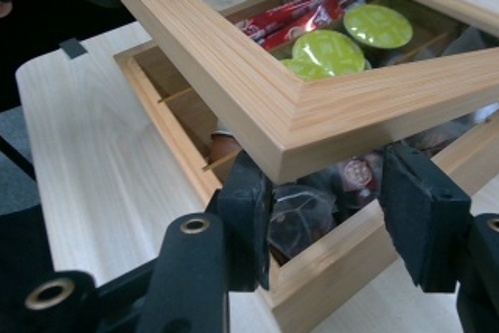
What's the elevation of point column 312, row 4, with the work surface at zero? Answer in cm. around 8.0 cm
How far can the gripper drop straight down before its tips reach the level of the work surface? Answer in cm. around 12.3 cm
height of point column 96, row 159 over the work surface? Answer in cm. around 0.0 cm
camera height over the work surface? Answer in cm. around 21.3 cm
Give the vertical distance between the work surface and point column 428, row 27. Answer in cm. around 7.2 cm
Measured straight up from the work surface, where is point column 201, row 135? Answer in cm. around 3.3 cm
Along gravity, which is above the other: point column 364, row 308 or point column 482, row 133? point column 482, row 133
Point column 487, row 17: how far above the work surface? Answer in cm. around 8.6 cm
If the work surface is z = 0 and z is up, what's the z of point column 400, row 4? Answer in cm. around 7.4 cm
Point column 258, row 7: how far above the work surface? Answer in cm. around 7.8 cm
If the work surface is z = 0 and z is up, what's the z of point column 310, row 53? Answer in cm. around 7.3 cm
